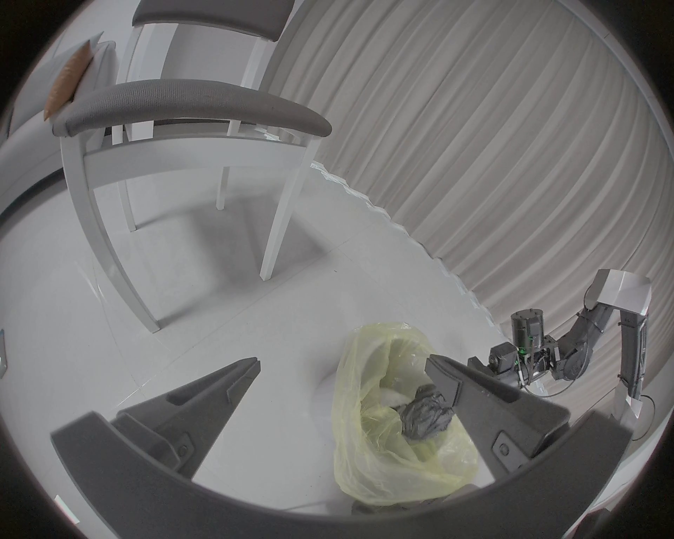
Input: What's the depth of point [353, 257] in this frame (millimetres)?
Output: 818
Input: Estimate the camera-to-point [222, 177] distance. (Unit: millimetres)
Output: 527
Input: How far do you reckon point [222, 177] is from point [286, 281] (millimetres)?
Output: 434
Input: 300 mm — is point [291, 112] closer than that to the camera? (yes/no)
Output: Yes.
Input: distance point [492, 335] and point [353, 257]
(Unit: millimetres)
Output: 1215
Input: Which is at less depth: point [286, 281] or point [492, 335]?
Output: point [286, 281]
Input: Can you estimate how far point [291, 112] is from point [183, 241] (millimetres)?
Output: 524
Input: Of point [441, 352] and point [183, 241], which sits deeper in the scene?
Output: point [441, 352]
